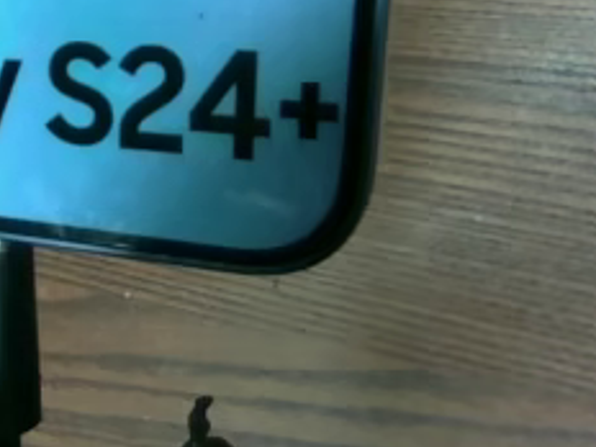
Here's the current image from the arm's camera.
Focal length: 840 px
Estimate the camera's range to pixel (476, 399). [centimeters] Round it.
around 26 cm

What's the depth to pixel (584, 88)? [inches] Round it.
around 10 in

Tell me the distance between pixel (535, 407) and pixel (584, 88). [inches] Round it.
around 4 in

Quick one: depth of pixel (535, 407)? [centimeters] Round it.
around 26 cm

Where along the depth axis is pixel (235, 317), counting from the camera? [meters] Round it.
around 0.27 m

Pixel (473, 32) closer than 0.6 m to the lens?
yes

